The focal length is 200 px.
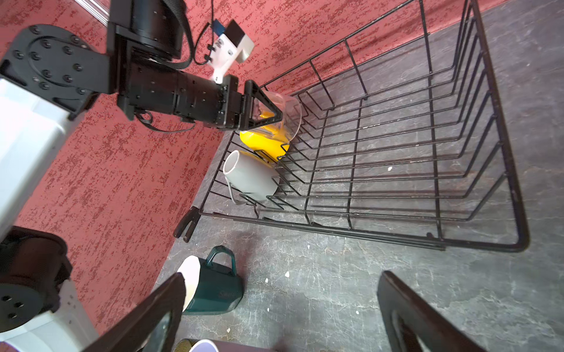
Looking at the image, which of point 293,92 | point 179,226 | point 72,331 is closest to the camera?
point 72,331

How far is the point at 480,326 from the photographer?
7.57 inches

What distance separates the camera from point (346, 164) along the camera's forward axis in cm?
37.8

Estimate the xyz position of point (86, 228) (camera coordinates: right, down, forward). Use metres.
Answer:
(-0.560, 0.153, 0.577)

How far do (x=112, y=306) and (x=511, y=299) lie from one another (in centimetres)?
89.3

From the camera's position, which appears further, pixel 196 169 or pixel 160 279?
pixel 196 169

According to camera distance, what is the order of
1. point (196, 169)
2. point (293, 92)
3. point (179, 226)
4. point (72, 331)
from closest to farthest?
point (72, 331), point (179, 226), point (293, 92), point (196, 169)

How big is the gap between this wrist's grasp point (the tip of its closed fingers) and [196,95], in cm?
24.6

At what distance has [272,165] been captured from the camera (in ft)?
1.593

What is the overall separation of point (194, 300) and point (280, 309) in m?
0.140

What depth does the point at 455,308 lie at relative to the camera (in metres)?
0.207

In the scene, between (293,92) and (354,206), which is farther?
(293,92)

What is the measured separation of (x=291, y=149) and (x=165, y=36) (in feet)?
1.075

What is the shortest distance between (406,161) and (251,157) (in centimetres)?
27.1

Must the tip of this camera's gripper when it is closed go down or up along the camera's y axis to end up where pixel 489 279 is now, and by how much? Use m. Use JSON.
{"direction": "down", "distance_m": 0.051}

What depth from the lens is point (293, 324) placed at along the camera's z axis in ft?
1.002

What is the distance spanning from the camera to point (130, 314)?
0.208 ft

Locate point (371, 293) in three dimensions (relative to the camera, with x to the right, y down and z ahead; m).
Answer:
(0.122, 0.148, 0.260)

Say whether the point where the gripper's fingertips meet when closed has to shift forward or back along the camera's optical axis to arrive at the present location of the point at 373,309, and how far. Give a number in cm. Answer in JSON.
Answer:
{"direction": "forward", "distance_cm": 15.5}

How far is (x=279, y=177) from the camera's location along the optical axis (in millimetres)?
444

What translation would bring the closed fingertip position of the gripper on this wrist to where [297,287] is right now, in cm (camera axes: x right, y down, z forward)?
(3.1, 12.7, 23.3)

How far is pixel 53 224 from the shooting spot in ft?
1.744

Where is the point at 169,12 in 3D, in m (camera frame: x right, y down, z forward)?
(-0.123, -0.168, 0.222)

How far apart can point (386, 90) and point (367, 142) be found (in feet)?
0.377

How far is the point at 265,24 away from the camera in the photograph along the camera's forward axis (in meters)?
0.499

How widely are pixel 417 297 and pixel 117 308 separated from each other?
33.75 inches

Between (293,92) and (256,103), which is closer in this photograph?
(256,103)
